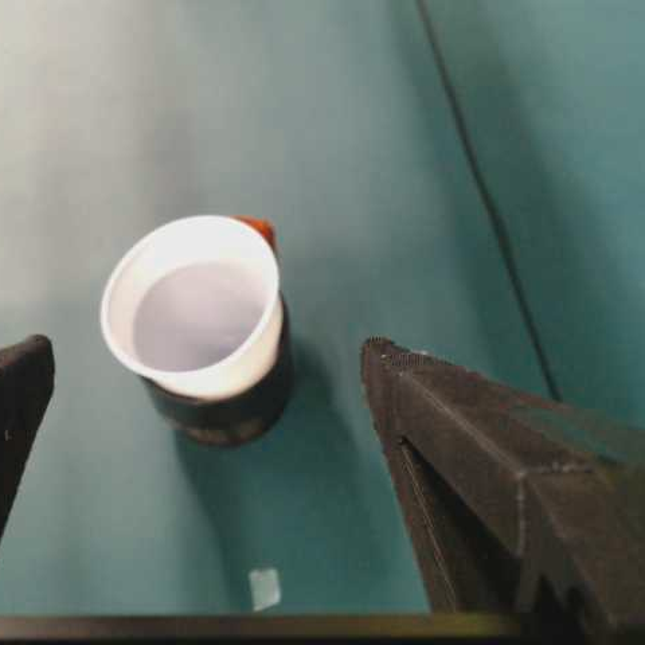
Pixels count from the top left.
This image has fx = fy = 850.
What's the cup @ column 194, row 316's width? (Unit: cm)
about 6.8 centimetres

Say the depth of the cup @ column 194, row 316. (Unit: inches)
about 15.6 inches

